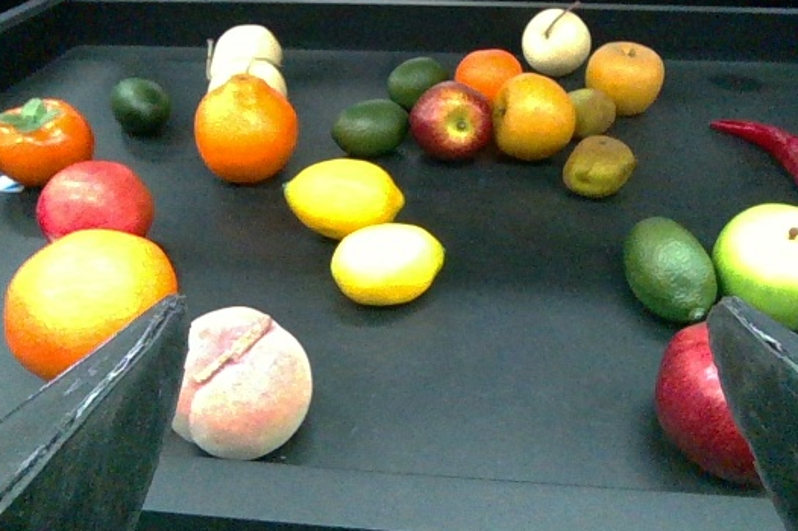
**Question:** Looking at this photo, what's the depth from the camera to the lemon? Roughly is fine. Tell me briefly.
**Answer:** About 0.44 meters from the camera.

